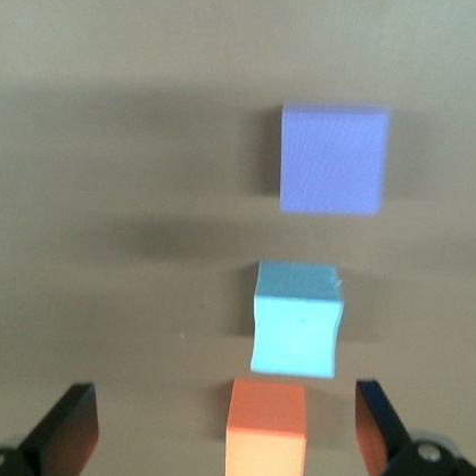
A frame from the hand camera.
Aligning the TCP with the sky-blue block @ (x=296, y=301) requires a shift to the right.
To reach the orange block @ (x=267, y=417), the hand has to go right.
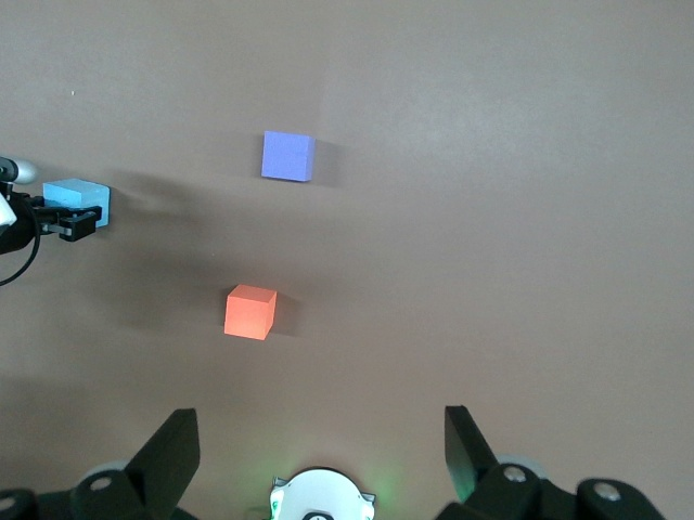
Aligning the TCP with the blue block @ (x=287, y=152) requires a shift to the left.
